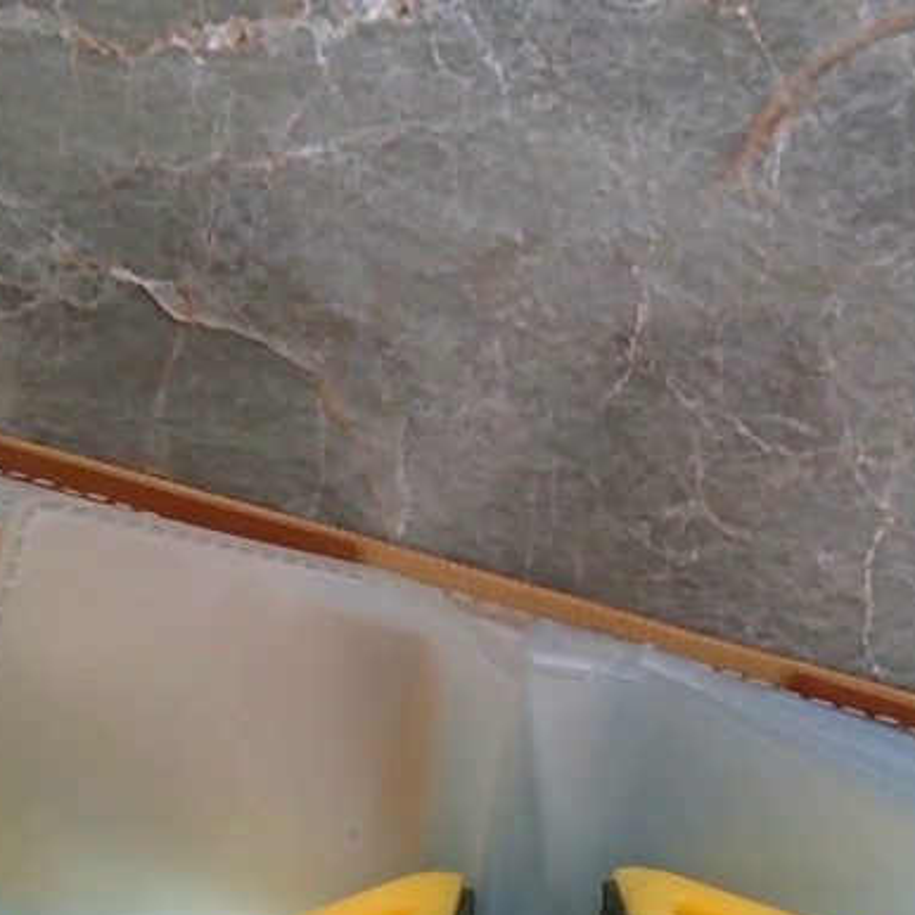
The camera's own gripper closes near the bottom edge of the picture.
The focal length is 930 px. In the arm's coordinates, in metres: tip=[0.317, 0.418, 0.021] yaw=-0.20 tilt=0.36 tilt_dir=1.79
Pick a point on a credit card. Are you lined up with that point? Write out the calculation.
Credit card: pixel (181, 738)
Where the gripper would land: (546, 909)
Offset right in the image ≈ -0.037 m
Offset up in the image ≈ 0.017 m
Image right, in the arm's axes = (cos(yaw), sin(yaw)) = (cos(-0.20), sin(-0.20)) = (0.980, -0.199)
Image up, in the arm's axes = (-sin(yaw), cos(yaw)) = (0.199, 0.980)
Move = offset right × image right + offset up × image up = -0.037 × (0.980, -0.199) + 0.017 × (0.199, 0.980) = (-0.033, 0.024) m
Target = tip + move = (0.317, 0.418) + (-0.033, 0.024) = (0.284, 0.442) m
Distance to move = √((-0.033)² + 0.024²) = 0.041 m
Lined up (within 0.02 m)? 0.041 ≥ 0.02, so no
